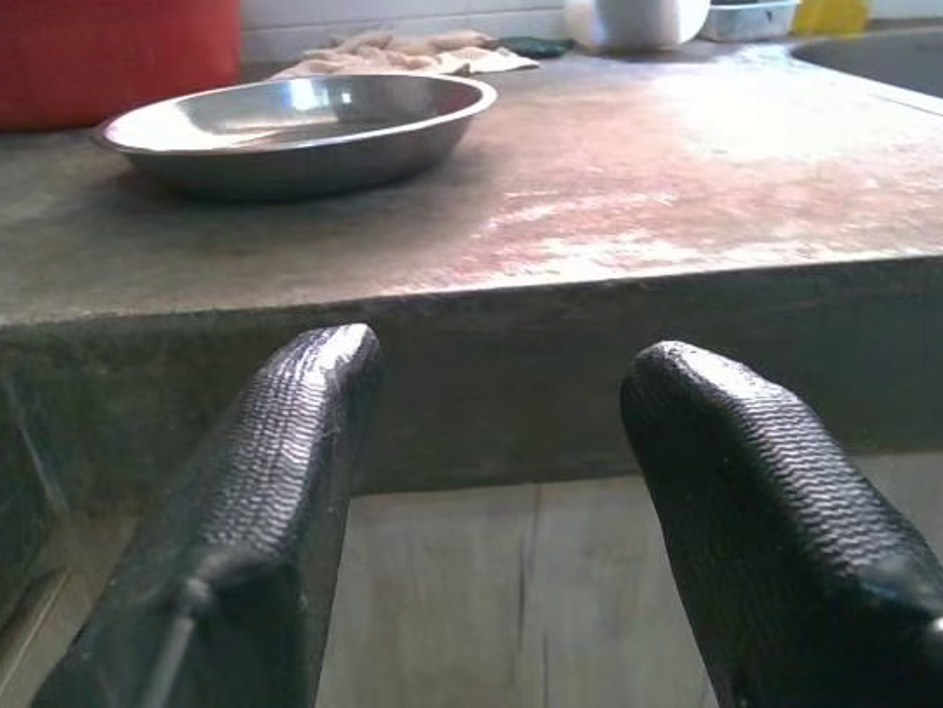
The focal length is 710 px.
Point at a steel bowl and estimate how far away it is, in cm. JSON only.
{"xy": [284, 129], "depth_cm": 40.9}
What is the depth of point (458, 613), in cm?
31.1
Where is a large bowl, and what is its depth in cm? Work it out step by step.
Pixel: (620, 20)
Opposite edges: (566, 23), (707, 13)
Apparent size = sqrt((707 - 566)**2 + (23 - 13)**2) = 141 px
Actual size ~ 12.5 cm
Depth = focal length * actual size / apparent size = 710 * 12.5 / 141 = 62.9 cm
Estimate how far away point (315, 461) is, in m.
0.067
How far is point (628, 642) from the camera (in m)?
0.325
